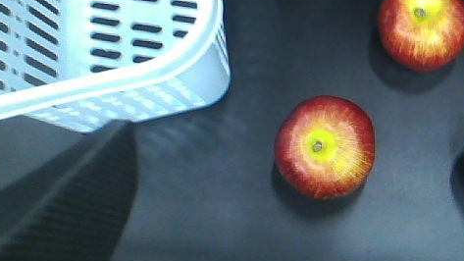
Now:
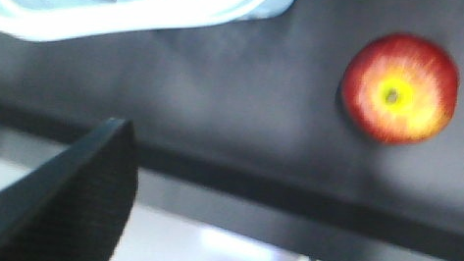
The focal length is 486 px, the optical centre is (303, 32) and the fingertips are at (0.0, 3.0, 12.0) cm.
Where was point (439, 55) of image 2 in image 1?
[353, 106]
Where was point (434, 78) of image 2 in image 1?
[350, 124]
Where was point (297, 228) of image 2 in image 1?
out of view
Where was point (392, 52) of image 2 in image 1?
[313, 107]
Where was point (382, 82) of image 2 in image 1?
[308, 134]
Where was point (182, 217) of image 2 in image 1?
out of view
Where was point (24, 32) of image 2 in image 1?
out of view
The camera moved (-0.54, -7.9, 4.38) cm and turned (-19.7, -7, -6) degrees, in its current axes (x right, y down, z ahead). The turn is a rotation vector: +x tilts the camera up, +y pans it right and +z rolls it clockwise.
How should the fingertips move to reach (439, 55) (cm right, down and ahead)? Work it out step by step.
In image 1: (353, 106)
Lens distortion: small
Corrected for the turn = (353, 106) rotated by (19.7, 7, 6) degrees = (416, -55)
Parallax in y = -55 − 55 = -110 px
Pixels from centre = -55 − 32 = -87 px
Depth = (focal length × move down − pixels from centre × move ahead) ÷ parallax = (486 × (-7.9) − (-87) × 4.38) ÷ (-110) = (-3839.4 − (-381.06)) ÷ (-110) = -3458.34 ÷ (-110) = 31.4 cm
Right of the camera = (x − centre x) × depth ÷ focal length = (439 − 303) × 31.4 ÷ 486 = 8.8 cm
Down from the camera = (y − centre y) × depth ÷ focal length = (55 − 32) × 31.4 ÷ 486 = 1.5 cm
Offset = (right, down, depth) − fingertips = (8.8, 1.5, 31.4) − (0.0, 3.0, 12.0) = (8.8, -1.5, 19.4) cm
Would closing now pinch that exact spot? no
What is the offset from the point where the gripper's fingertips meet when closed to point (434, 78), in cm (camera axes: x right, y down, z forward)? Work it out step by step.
In image 1: (350, 124)
Lens distortion: small
Corrected for the turn = (350, 124) rotated by (19.7, 7, 6) degrees = (410, -37)
Parallax in y = -37 − 78 = -115 px
Pixels from centre = -37 − 32 = -69 px
Depth = (focal length × move down − pixels from centre × move ahead) ÷ parallax = (486 × (-7.9) − (-69) × 4.38) ÷ (-115) = (-3839.4 − (-302.22)) ÷ (-115) = -3537.18 ÷ (-115) = 30.8 cm
Right of the camera = (x − centre x) × depth ÷ focal length = (434 − 303) × 30.8 ÷ 486 = 8.3 cm
Down from the camera = (y − centre y) × depth ÷ focal length = (78 − 32) × 30.8 ÷ 486 = 2.9 cm
Offset = (right, down, depth) − fingertips = (8.3, 2.9, 30.8) − (0.0, 3.0, 12.0) = (8.3, -0.1, 18.8) cm
Would closing now pinch that exact spot? no
